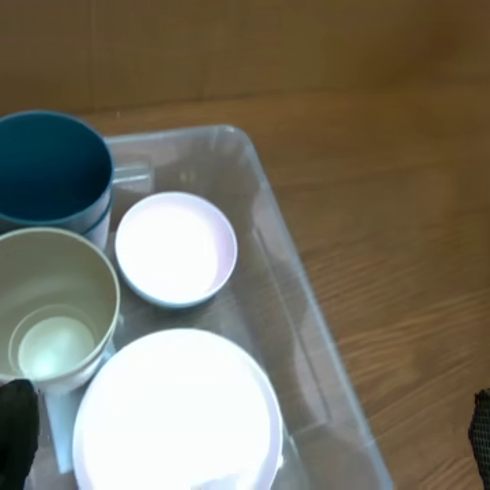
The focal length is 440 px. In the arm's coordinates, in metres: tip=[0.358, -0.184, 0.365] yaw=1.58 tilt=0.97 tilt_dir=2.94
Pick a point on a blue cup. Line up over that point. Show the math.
Blue cup: pixel (40, 162)
Spot straight below the gripper: (143, 458)
Offset right in the image ≈ -0.108 m
Offset up in the image ≈ 0.193 m
Image right, in the arm's axes = (cos(yaw), sin(yaw)) = (cos(1.58), sin(1.58)) = (-0.009, 1.000)
Image up, in the arm's axes = (-sin(yaw), cos(yaw)) = (-1.000, -0.009)
Move = offset right × image right + offset up × image up = -0.108 × (-0.009, 1.000) + 0.193 × (-1.000, -0.009) = (-0.192, -0.110) m
Target = tip + move = (0.358, -0.184) + (-0.192, -0.110) = (0.166, -0.294) m
Distance to move = √((-0.192)² + (-0.110)²) = 0.221 m
Lined up already (within 0.02 m)? 0.221 ≥ 0.02, so no
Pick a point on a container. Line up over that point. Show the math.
Container: pixel (199, 161)
Spot straight below the gripper: (143, 458)
Offset right in the image ≈ 0.019 m
Offset up in the image ≈ 0.275 m
Image right, in the arm's axes = (cos(yaw), sin(yaw)) = (cos(1.58), sin(1.58)) = (-0.009, 1.000)
Image up, in the arm's axes = (-sin(yaw), cos(yaw)) = (-1.000, -0.009)
Move = offset right × image right + offset up × image up = 0.019 × (-0.009, 1.000) + 0.275 × (-1.000, -0.009) = (-0.275, 0.017) m
Target = tip + move = (0.358, -0.184) + (-0.275, 0.017) = (0.083, -0.167) m
Distance to move = √((-0.275)² + 0.017²) = 0.276 m
Lined up already (within 0.02 m)? 0.276 ≥ 0.02, so no
